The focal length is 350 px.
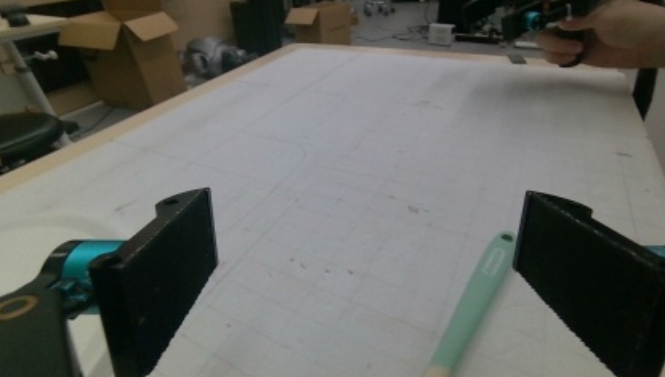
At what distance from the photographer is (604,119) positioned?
355 millimetres

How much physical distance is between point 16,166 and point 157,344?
1168 millimetres

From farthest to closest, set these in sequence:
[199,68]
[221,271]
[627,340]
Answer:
[199,68]
[221,271]
[627,340]

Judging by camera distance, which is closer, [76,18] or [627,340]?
[627,340]

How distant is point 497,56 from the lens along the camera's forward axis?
0.545m

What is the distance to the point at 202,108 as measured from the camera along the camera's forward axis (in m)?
0.446

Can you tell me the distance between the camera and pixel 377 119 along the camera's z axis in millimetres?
384

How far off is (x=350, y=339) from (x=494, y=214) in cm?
14.0

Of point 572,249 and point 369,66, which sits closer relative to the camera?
point 572,249

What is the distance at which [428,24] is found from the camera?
12.508 feet

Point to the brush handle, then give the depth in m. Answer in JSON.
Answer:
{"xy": [470, 307], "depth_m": 0.187}

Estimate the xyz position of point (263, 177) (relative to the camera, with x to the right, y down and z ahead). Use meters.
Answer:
(-0.060, -0.010, 0.305)

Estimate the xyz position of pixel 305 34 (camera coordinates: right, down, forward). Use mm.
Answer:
(-232, -1308, 2945)

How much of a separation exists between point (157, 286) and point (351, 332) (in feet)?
0.431

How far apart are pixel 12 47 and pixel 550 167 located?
2045mm

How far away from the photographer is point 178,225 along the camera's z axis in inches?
3.09

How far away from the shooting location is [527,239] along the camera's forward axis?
91 millimetres

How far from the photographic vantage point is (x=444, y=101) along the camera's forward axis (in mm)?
414
